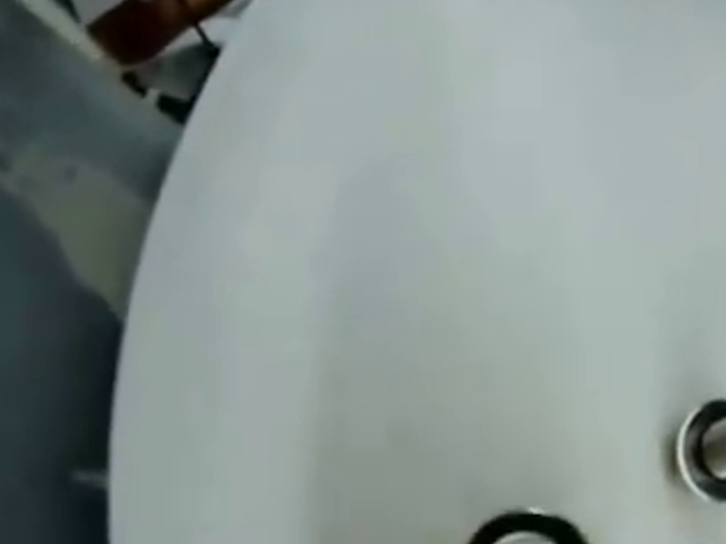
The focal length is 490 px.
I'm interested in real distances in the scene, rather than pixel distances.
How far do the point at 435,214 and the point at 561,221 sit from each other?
5.2 centimetres

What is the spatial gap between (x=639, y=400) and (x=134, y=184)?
0.282 metres

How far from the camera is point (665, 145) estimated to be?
19.0cm

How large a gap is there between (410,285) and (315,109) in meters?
0.121

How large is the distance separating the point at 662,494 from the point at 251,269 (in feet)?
0.610

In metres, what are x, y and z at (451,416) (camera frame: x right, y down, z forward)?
(0.030, 0.050, 0.160)

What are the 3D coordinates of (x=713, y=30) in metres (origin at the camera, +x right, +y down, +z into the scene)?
(0.202, -0.168, 0.224)

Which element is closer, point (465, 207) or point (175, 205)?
point (465, 207)

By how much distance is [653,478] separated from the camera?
130mm

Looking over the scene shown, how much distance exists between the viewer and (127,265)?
0.836 feet

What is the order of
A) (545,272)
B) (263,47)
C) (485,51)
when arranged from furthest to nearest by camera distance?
(263,47)
(485,51)
(545,272)

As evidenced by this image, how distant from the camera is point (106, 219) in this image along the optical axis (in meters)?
0.253

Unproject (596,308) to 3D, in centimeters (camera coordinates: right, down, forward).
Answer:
(8.5, 1.2, 16.3)

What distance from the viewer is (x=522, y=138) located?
208 mm

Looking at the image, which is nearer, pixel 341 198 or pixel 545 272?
pixel 545 272

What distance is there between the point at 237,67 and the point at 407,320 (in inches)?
8.56

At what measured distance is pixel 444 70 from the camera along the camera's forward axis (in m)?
0.243

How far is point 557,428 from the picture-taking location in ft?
0.486

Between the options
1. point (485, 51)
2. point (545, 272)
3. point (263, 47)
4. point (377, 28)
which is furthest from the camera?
point (263, 47)

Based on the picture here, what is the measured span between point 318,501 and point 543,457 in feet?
0.266

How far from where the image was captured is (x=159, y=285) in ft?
0.740

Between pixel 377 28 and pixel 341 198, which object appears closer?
pixel 341 198

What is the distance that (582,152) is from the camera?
198 mm
